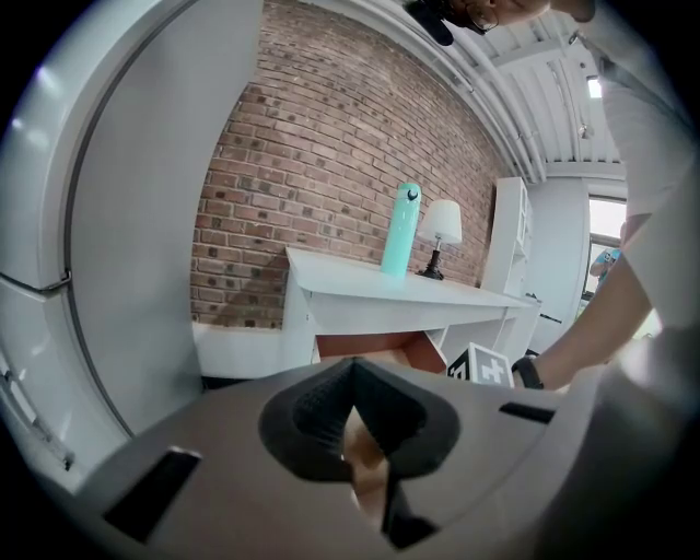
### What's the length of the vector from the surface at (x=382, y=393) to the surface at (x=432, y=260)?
~76.2 centimeters.

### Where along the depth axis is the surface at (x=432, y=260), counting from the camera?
~73.0 centimeters.

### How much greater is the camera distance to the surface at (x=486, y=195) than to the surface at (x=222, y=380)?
~65.4 centimeters.

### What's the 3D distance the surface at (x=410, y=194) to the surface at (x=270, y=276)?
~60.3 centimeters.

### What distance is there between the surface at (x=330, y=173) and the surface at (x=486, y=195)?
~160.1 centimeters.

